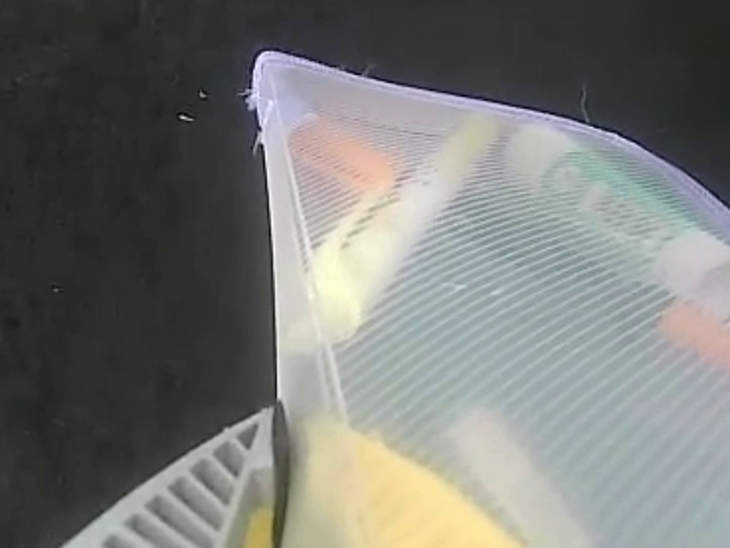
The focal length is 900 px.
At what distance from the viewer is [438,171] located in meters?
0.25

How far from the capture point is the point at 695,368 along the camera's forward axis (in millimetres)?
217

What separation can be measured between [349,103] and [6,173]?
98 mm

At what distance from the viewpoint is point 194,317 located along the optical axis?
0.870 ft

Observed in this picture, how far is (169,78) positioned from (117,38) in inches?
0.68

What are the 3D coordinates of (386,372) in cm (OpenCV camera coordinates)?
(0.5, 2.2, 19.6)

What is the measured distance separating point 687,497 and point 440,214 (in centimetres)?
9.5

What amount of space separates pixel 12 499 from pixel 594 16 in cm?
22.3

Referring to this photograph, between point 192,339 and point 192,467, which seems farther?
point 192,339

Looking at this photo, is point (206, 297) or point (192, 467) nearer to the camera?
point (192, 467)

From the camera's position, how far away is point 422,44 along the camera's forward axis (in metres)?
0.27

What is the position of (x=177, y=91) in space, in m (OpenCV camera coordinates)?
(-0.054, -0.052, 0.260)

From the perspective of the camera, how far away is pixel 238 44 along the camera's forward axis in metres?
0.26

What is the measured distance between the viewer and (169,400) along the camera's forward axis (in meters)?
0.27

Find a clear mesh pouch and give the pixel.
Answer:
(602, 410)

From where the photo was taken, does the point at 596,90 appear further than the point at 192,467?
Yes

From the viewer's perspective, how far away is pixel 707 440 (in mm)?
199

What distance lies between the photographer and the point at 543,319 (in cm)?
22.0
